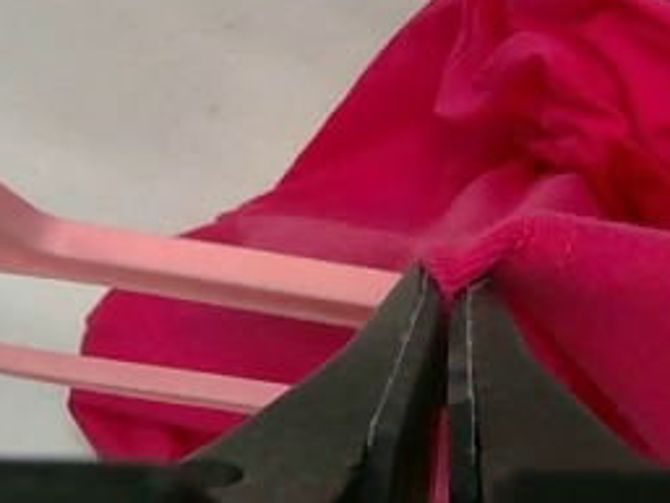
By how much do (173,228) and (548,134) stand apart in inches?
8.32

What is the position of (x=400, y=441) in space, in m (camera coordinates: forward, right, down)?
(0.084, 0.005, 0.015)

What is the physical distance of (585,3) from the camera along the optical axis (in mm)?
376

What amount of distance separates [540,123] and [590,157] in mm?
24

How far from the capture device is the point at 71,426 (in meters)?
0.51

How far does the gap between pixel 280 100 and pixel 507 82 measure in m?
0.16

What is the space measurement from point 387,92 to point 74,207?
0.575 ft

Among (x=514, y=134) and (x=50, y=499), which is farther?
(x=514, y=134)

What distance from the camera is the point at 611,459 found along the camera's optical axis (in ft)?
0.26

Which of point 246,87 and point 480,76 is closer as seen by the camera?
point 480,76

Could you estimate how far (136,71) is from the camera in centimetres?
54.4

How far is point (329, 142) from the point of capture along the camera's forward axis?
0.47 metres

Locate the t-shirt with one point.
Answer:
(488, 256)

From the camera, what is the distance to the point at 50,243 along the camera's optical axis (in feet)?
0.59

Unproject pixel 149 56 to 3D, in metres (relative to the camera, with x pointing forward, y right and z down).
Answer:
(0.544, -0.094, -0.102)

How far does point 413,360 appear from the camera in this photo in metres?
0.10

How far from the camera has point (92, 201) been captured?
536 millimetres
